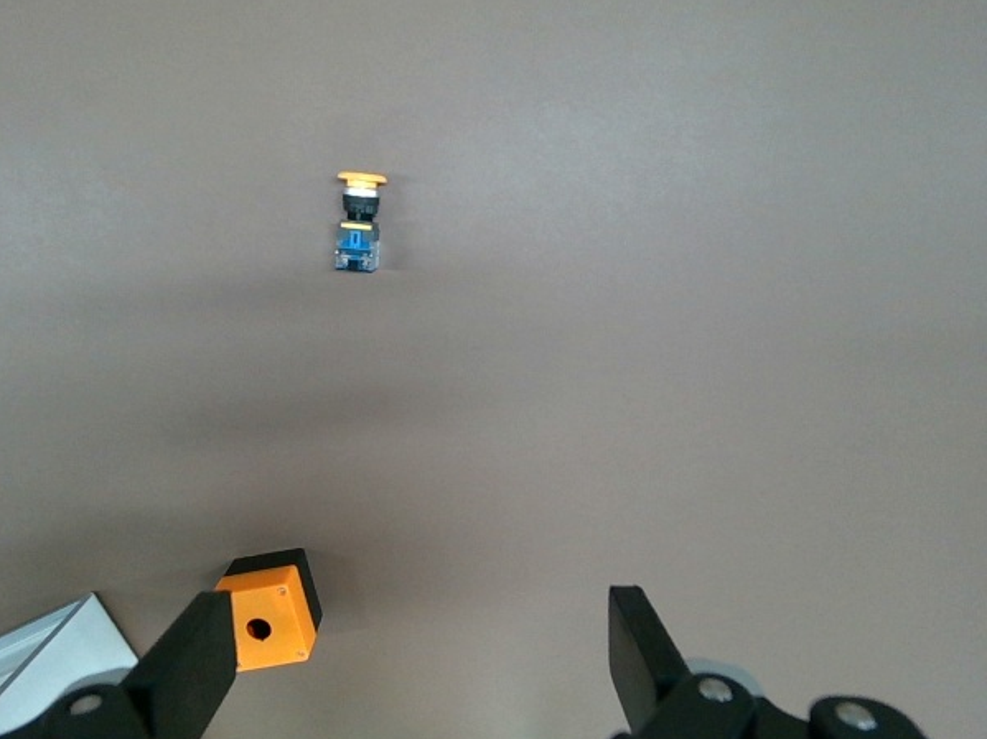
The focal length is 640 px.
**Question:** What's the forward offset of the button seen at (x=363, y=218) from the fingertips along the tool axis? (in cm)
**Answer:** 36.3 centimeters.

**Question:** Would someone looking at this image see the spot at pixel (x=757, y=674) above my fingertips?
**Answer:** No.

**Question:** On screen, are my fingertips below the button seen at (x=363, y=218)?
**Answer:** Yes.

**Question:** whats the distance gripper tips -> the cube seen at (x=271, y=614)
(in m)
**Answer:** 0.446 meters.

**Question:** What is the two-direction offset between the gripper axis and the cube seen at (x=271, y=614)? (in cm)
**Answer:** 15.3 centimeters left / 19.9 centimeters down.

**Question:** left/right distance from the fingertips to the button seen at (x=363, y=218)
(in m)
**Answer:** 0.066 meters left.

